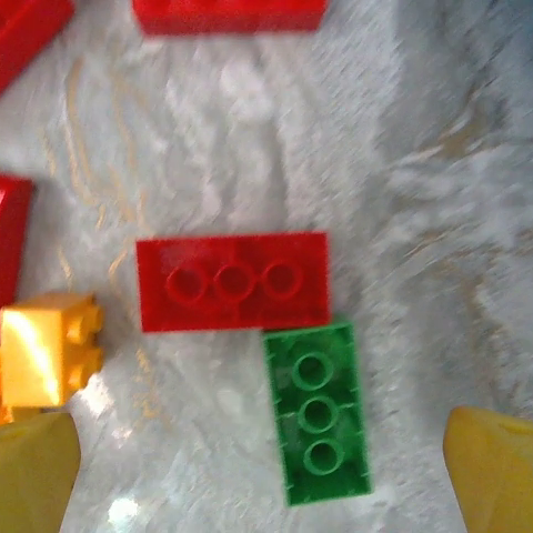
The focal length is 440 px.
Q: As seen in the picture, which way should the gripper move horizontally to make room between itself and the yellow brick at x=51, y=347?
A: right
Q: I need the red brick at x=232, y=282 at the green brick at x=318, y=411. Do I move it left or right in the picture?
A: right
